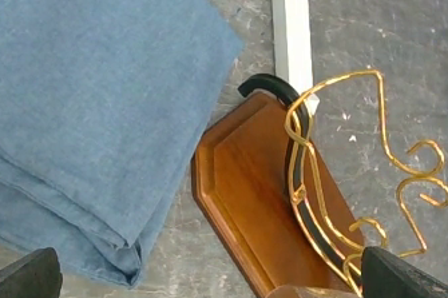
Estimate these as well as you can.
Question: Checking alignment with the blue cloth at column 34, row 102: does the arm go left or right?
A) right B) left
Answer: B) left

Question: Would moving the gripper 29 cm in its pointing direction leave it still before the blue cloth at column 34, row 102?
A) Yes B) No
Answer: B) No

